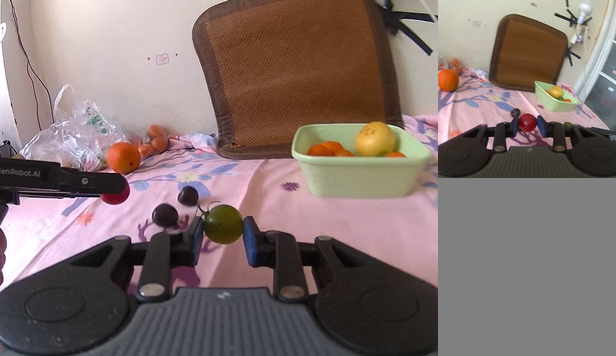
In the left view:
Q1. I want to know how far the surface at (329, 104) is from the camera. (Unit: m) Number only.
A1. 0.402

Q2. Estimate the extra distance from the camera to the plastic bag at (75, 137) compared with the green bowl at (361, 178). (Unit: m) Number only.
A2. 0.283

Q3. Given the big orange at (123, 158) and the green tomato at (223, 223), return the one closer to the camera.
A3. green tomato

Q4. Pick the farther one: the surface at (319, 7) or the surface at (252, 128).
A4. surface at (252, 128)

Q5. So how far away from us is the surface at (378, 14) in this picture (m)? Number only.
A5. 0.286

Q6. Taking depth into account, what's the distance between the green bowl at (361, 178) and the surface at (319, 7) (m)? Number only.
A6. 0.329

